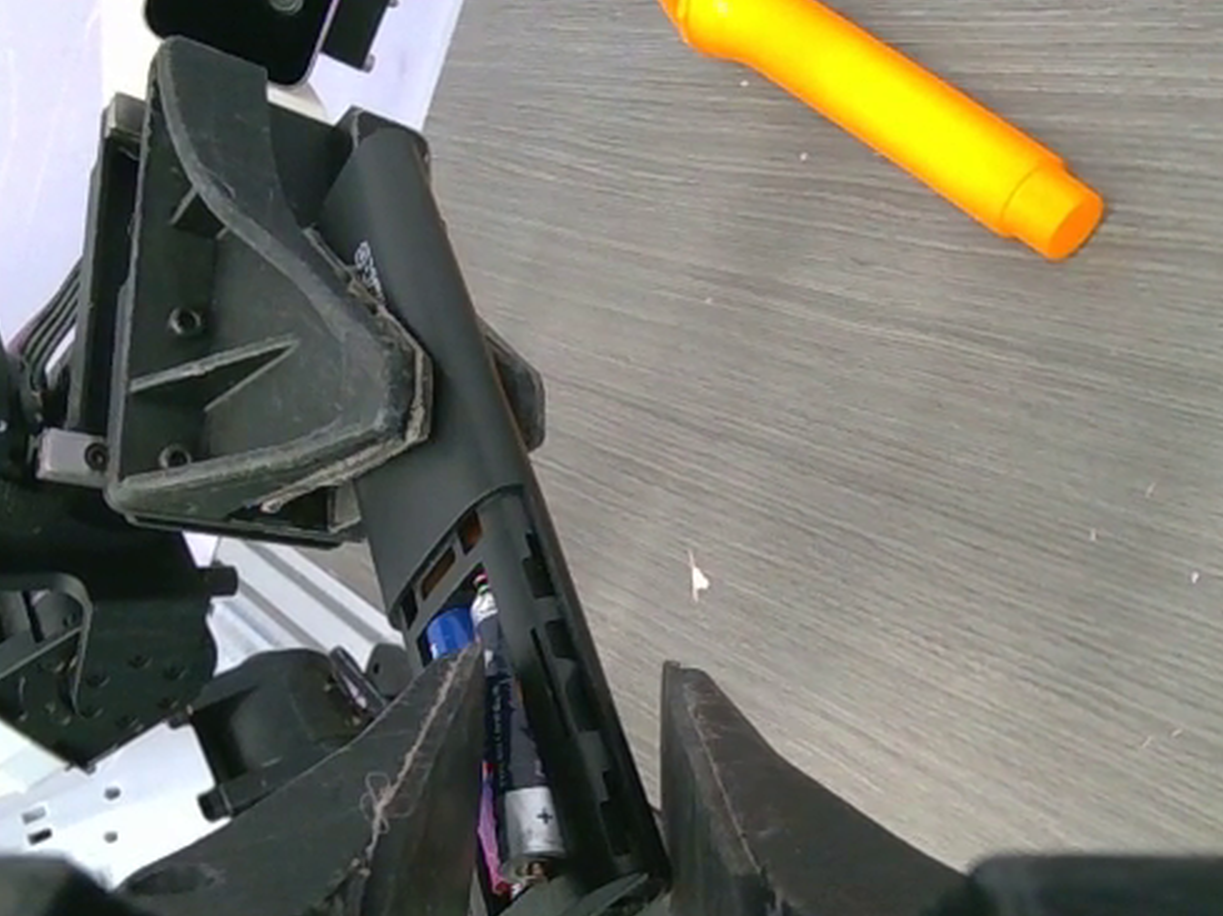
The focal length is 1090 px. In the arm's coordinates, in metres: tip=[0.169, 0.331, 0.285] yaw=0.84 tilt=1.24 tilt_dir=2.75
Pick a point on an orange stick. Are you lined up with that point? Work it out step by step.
Orange stick: pixel (754, 23)
Where the gripper would land, going straight down: (571, 689)
Error right in the image ≈ -0.113 m, ignoring height (the point only appears right of the landing spot because of the viewpoint)
Error up in the image ≈ 0.297 m
Image right, in the arm's axes = (cos(yaw), sin(yaw)) = (cos(0.84), sin(0.84)) = (0.667, 0.745)
Image up, in the arm's axes = (-sin(yaw), cos(yaw)) = (-0.745, 0.667)
Move = error right × image right + error up × image up = -0.113 × (0.667, 0.745) + 0.297 × (-0.745, 0.667) = (-0.297, 0.114) m
Goal = tip + move = (0.169, 0.331) + (-0.297, 0.114) = (-0.128, 0.445) m
Distance to move = √((-0.297)² + 0.114²) = 0.318 m
Lined up (within 0.02 m)? 0.318 ≥ 0.02, so no
